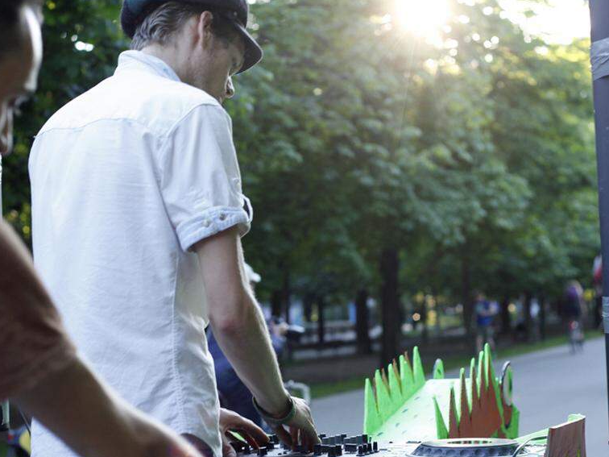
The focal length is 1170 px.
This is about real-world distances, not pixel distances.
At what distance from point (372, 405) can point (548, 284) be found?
33787 millimetres

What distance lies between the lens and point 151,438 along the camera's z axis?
1.35 meters

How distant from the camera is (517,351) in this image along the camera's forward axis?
3603cm

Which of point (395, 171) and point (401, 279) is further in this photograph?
point (401, 279)

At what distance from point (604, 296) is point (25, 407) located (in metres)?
2.42

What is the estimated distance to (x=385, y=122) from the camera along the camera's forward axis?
19.4 metres

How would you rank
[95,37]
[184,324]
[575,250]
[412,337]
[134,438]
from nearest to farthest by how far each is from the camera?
[134,438]
[184,324]
[95,37]
[575,250]
[412,337]

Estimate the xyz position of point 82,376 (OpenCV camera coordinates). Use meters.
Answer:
(-0.24, 0.16, 1.27)

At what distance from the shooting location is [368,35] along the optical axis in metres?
18.3

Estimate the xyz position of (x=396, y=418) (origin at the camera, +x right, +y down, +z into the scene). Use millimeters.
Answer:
(304, 626, 3854)

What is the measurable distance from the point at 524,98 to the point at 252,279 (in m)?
17.7

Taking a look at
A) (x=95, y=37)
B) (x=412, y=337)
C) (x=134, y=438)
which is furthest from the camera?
(x=412, y=337)

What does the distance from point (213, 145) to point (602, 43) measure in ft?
4.97

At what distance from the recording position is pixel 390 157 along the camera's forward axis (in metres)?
19.8

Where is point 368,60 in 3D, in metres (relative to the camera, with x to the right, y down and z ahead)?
(1.00, -2.63, 18.26)

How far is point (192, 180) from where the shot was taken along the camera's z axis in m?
2.25

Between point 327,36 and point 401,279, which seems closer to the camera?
point 327,36

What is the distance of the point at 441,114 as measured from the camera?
20627 mm

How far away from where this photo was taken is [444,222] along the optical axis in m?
20.6

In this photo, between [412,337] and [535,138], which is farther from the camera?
[412,337]

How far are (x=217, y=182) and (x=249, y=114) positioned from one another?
40.5ft

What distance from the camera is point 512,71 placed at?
24311mm

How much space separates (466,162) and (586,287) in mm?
26059
